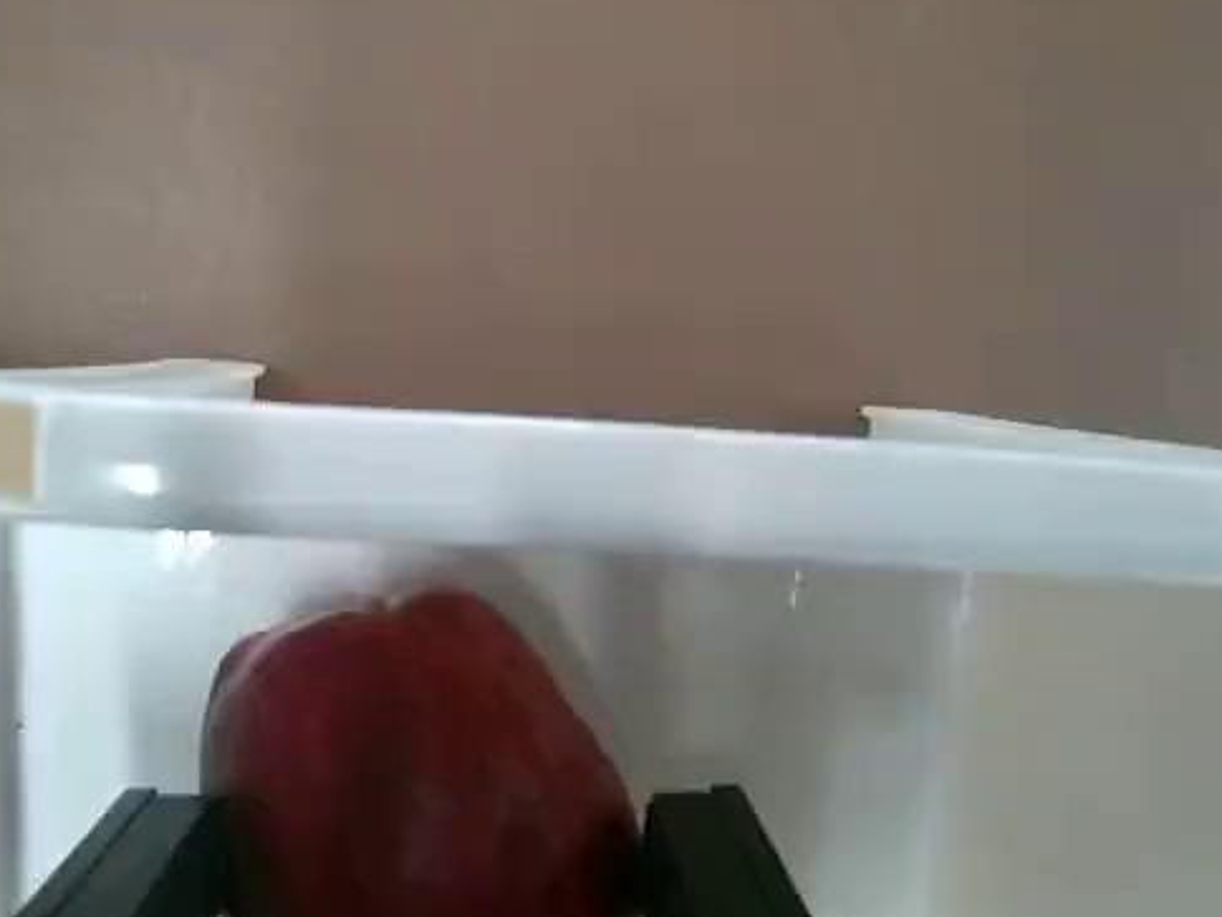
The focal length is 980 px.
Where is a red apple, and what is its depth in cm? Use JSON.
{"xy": [420, 857], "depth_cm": 11.6}
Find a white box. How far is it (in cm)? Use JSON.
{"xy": [440, 478], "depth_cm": 8.5}
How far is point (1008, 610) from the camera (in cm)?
20.4
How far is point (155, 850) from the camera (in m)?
0.117
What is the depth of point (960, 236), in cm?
19.4
